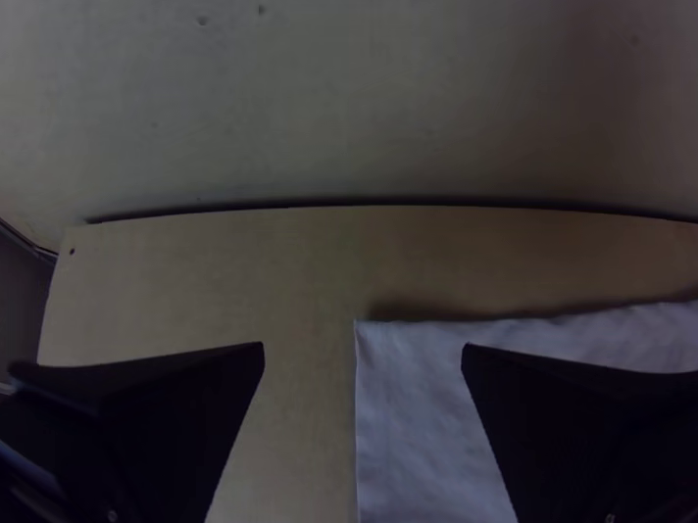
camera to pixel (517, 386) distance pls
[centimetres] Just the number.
7.2
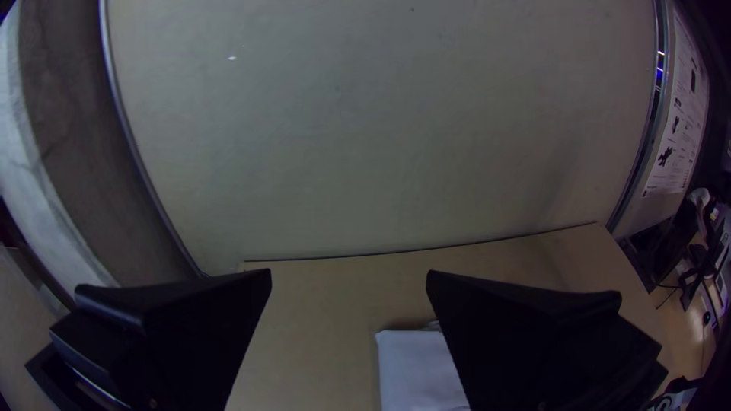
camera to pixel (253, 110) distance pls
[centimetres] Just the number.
42.8
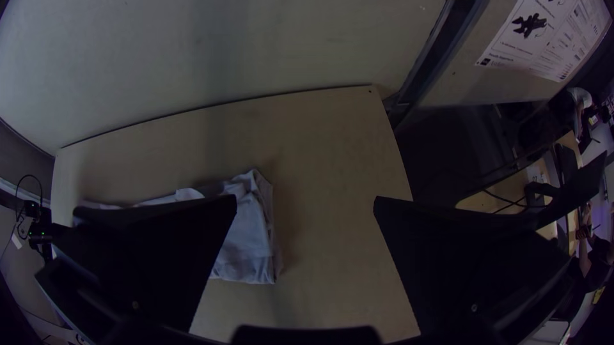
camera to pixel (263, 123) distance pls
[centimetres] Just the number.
48.2
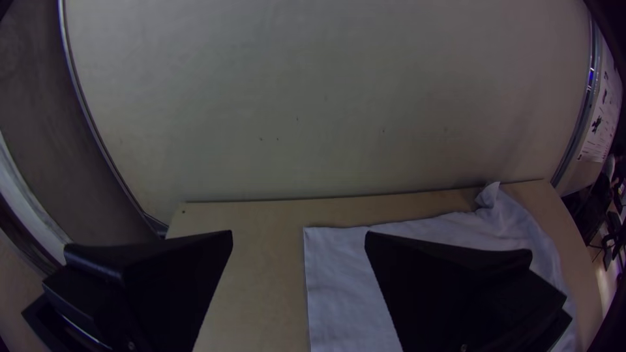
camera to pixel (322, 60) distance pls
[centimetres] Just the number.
30.9
